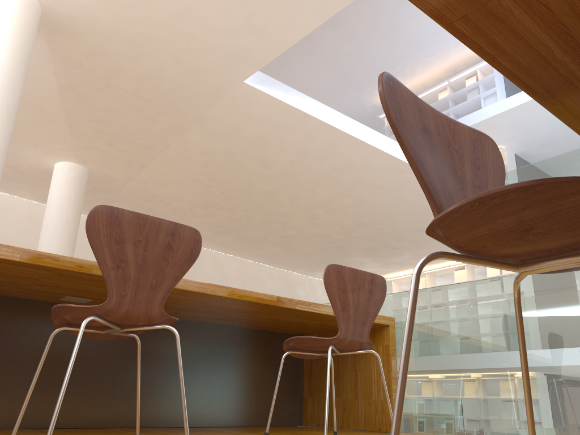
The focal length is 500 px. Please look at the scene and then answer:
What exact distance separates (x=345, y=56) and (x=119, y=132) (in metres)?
6.12

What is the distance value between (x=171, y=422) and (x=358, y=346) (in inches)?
45.2

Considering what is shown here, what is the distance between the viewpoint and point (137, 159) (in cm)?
649

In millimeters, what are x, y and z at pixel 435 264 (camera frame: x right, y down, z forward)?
(2862, 932, 9896)

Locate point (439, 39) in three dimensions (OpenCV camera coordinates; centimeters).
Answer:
(302, -358, 1013)

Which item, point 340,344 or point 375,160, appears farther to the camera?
point 375,160

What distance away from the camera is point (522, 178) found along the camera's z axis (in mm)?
7921

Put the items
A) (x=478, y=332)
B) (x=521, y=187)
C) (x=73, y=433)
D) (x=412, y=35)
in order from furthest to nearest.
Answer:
1. (x=412, y=35)
2. (x=478, y=332)
3. (x=73, y=433)
4. (x=521, y=187)

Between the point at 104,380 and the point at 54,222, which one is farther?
the point at 54,222

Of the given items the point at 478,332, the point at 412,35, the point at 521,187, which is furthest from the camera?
the point at 412,35

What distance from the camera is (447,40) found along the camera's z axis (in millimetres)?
10153

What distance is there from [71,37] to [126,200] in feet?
11.7

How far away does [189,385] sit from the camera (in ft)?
8.98

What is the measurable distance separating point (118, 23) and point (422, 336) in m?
3.51

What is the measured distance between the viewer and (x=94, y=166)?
664 centimetres

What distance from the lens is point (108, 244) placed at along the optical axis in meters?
1.51

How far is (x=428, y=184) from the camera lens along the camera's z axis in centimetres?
82

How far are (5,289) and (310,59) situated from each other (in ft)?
30.7

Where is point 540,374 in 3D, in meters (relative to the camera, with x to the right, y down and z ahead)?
(1.15, 0.72, 2.31)

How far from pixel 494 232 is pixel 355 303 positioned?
4.94ft

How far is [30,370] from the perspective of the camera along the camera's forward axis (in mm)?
2265

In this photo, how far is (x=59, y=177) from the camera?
21.2 feet

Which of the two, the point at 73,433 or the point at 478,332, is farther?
the point at 478,332
